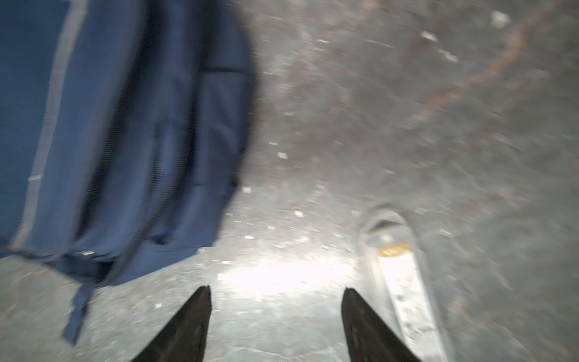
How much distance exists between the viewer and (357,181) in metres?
0.187

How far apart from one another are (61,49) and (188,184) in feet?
0.446

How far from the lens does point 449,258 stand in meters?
0.174

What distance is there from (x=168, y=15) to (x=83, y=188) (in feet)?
0.449

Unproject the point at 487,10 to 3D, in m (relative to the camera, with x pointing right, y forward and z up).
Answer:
(0.163, 0.158, 0.124)

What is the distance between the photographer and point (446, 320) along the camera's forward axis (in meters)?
0.177

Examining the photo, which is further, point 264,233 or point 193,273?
point 193,273

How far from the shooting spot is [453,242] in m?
0.173

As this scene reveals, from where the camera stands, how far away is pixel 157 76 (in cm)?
15.5

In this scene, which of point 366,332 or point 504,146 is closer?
point 366,332

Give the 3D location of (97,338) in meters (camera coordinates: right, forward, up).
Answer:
(-0.248, 0.280, -0.205)

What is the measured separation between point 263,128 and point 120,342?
12.81 inches

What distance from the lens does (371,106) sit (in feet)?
0.593

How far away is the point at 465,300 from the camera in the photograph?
0.173 meters

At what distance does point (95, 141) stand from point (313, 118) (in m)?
0.176

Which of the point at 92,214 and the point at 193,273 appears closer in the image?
the point at 92,214

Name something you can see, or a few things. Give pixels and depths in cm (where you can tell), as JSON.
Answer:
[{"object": "clear flat packet", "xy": [404, 291]}, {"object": "bag", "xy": [125, 125], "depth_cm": 15.5}]

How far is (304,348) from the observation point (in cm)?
20.9
